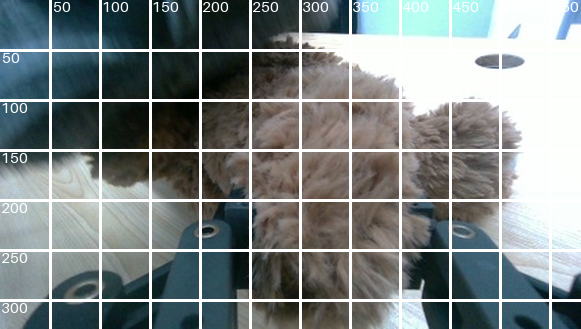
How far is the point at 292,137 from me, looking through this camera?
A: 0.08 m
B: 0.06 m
A

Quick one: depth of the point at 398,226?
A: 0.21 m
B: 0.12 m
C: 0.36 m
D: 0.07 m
D

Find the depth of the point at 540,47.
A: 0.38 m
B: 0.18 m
A

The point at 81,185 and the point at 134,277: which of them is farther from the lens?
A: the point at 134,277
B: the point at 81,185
B

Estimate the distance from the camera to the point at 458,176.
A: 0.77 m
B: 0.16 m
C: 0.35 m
B

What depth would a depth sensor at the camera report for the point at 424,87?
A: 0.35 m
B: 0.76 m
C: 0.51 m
A

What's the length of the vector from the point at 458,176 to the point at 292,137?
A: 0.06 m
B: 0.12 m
B

